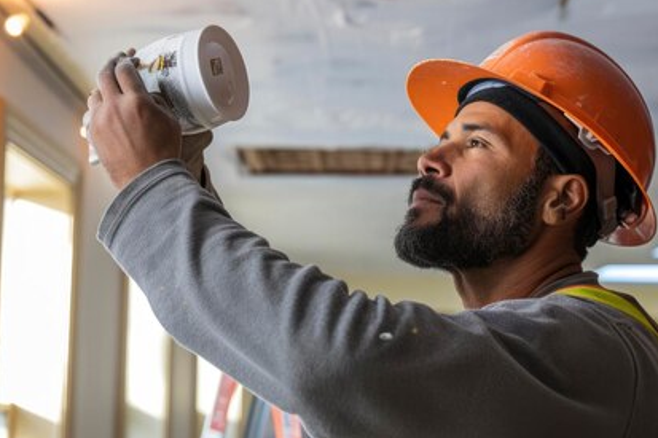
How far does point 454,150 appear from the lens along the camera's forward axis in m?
1.28

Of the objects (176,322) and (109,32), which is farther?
(109,32)

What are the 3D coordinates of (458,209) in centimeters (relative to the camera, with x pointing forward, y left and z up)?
(123, -16, 1)

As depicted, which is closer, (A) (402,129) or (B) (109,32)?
(B) (109,32)

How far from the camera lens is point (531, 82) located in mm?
1315

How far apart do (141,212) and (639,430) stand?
1.65 ft

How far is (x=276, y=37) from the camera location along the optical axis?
3.34m

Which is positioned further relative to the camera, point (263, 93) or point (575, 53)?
point (263, 93)

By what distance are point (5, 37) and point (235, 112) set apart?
87.0 inches

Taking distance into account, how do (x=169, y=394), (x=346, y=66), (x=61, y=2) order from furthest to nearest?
(x=169, y=394) → (x=346, y=66) → (x=61, y=2)

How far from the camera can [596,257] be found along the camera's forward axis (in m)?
8.17

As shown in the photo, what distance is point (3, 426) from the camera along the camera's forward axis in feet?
12.1

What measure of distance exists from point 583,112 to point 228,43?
45 cm

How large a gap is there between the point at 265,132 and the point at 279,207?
190 centimetres

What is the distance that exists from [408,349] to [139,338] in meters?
5.13

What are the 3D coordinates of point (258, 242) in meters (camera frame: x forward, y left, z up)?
(0.89, 0.06, -0.02)

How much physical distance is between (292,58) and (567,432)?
2.79 meters

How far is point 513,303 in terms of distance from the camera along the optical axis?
1.03 metres

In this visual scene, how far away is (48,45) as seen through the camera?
349 centimetres

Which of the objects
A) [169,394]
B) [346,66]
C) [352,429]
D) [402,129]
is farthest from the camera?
[169,394]

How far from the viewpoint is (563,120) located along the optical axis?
51.5 inches

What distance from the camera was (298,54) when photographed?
353cm

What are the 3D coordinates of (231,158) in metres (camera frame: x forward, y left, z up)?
(5.15, 0.49, 0.30)
